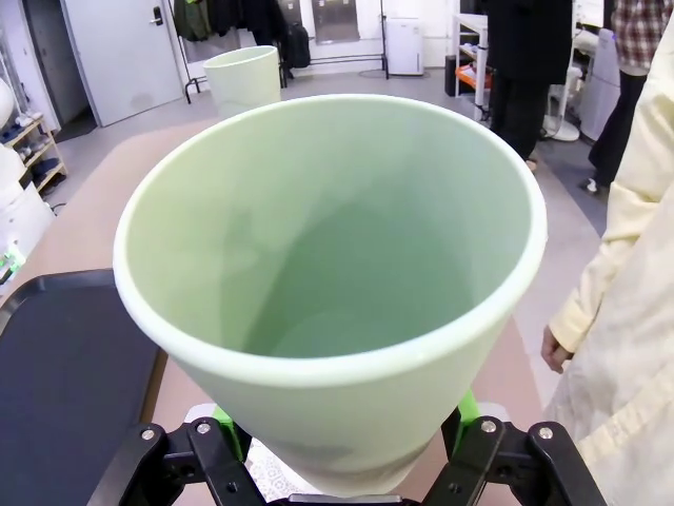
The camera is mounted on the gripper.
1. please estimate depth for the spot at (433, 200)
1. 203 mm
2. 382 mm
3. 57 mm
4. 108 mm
4. 108 mm
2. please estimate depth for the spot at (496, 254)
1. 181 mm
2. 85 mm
2. 85 mm
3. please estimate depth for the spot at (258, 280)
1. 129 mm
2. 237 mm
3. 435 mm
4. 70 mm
1. 129 mm
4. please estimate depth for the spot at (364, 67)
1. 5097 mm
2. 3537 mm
2. 3537 mm
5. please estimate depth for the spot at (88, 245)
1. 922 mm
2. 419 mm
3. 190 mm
2. 419 mm
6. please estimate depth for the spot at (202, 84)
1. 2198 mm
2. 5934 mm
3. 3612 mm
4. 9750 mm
3. 3612 mm
